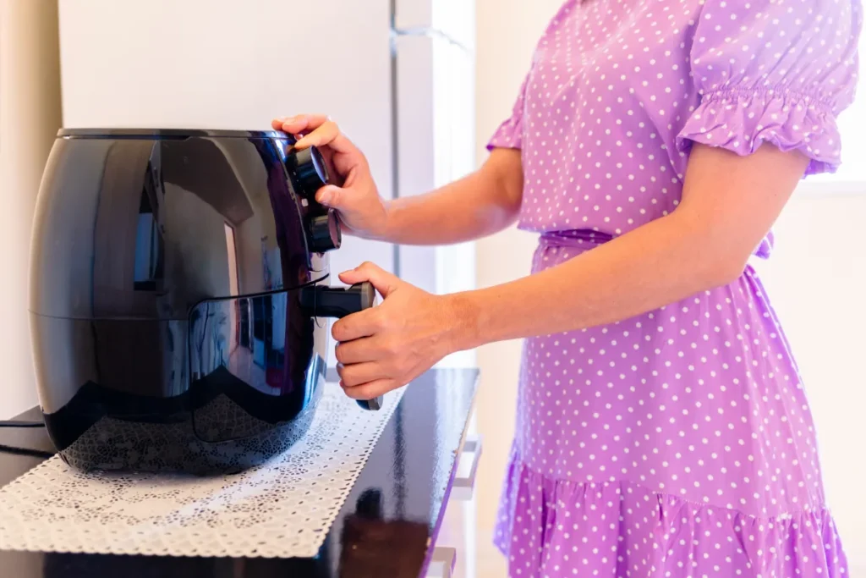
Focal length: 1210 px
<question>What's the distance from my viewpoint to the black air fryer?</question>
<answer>about 1082 millimetres</answer>
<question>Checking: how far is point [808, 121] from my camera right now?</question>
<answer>about 1188 millimetres</answer>
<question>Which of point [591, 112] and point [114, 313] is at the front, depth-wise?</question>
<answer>point [114, 313]</answer>
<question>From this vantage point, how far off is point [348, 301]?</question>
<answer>about 1145 millimetres</answer>
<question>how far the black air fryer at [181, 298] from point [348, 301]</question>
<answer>about 157 millimetres</answer>
